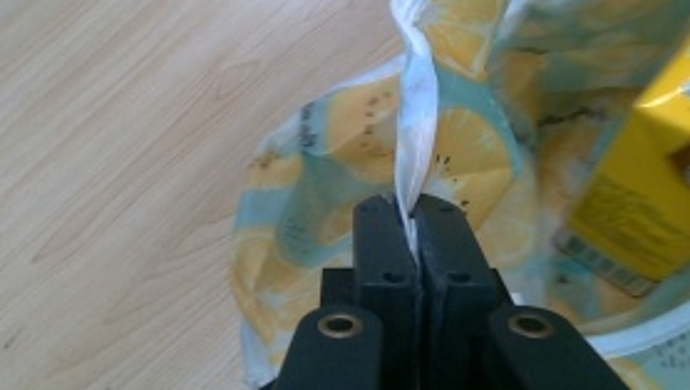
[request] Give the pixel coordinates of the bag. Answer null if you can't see it.
[reply] (467, 147)
[request] How far does the camera sit from the point at (115, 229)?
[reply] about 27.2 centimetres
